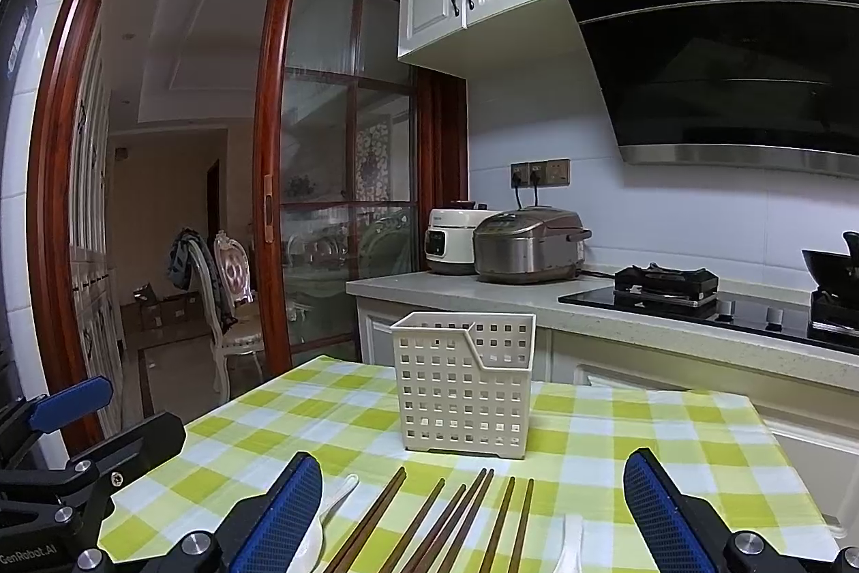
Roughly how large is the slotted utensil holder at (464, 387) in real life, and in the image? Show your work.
True size ≈ 16.4 cm
Edges: (460, 453), (463, 313)
Apparent size = √((463 − 460)² + (453 − 313)²) = 140 px
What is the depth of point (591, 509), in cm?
36.3
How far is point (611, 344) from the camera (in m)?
0.75
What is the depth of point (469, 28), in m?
1.06
